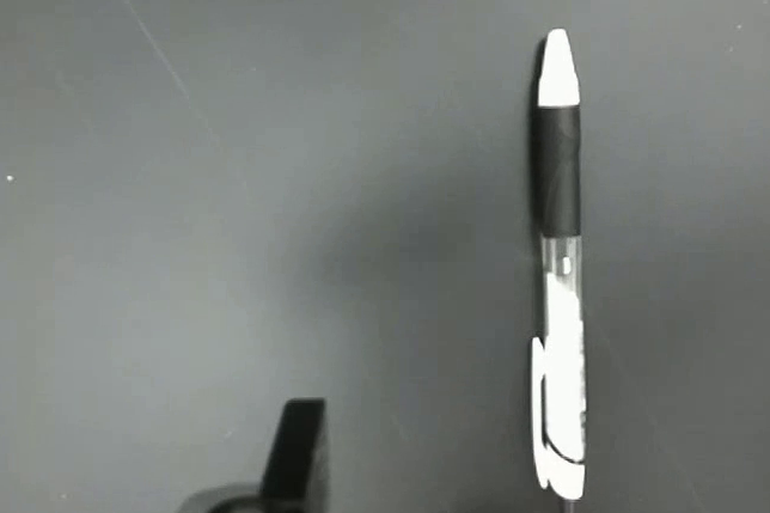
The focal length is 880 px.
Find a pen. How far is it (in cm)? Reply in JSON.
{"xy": [556, 117], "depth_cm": 23.7}
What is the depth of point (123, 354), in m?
0.255
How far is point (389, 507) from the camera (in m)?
0.268
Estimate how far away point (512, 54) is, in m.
0.240
